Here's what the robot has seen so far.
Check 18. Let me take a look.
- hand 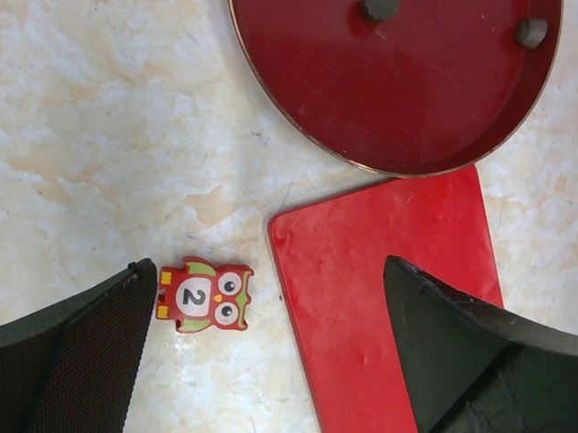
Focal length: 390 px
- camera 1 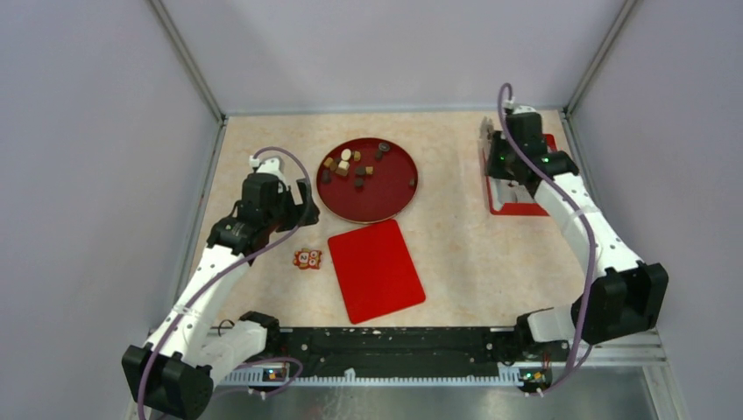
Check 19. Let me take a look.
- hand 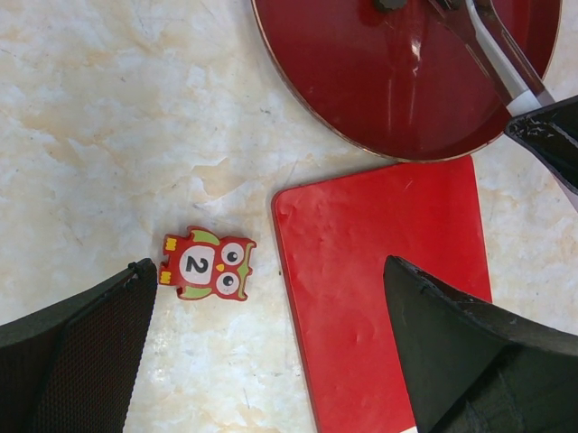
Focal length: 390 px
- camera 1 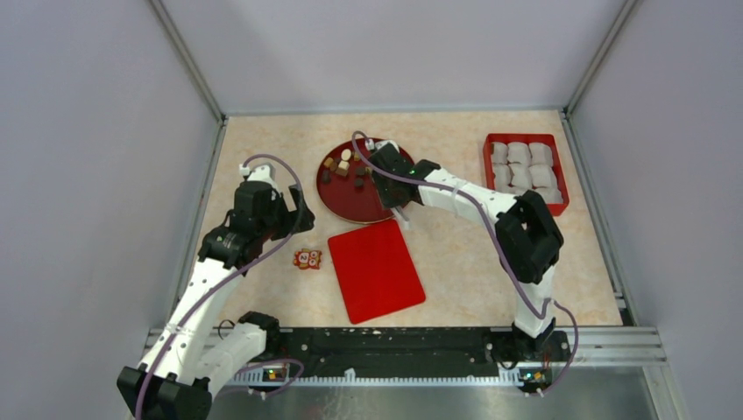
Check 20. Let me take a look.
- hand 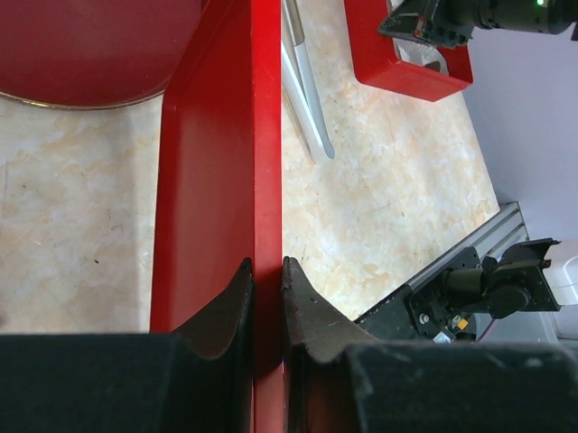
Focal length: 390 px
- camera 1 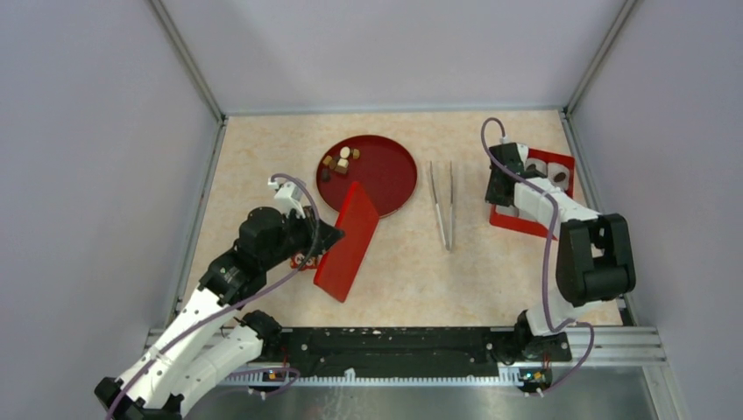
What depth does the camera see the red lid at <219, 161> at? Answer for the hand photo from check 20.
0.166 meters.
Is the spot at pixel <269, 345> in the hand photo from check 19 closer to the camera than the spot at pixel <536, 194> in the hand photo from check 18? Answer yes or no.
Yes.
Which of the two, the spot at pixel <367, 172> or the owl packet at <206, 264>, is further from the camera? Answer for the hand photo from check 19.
The spot at pixel <367, 172>.
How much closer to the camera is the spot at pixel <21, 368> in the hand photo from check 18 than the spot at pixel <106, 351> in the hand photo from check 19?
0.035 meters.
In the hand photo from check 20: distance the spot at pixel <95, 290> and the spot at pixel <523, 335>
0.717 meters.
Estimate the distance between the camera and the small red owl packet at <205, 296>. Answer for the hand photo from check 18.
0.288 meters.
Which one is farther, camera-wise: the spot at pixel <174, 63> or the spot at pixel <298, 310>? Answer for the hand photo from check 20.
The spot at pixel <174, 63>.
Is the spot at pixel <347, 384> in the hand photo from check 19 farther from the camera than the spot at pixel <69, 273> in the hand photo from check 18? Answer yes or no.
Yes.
